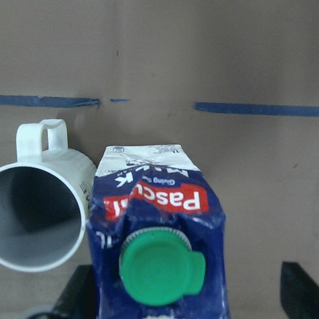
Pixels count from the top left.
hand-cam up/down offset from the gripper axis to the carton seen at (154, 218)	4 centimeters up
distance from fingertips to the cup seen at (28, 222)	18 centimeters
the carton seen at (154, 218) left-right relation to gripper	left
